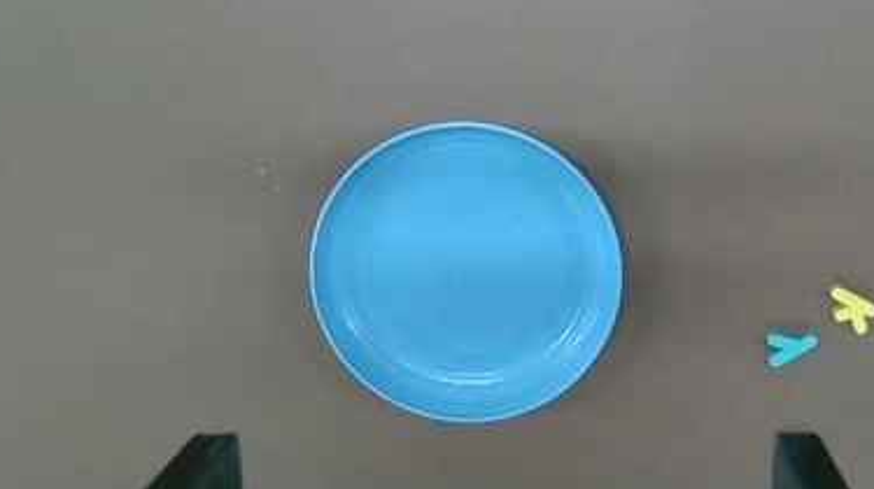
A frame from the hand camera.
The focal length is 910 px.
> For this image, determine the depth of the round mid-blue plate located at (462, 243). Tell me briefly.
The round mid-blue plate located at (462, 243) has a depth from the camera of 585 mm.
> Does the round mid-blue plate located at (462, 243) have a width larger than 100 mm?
yes
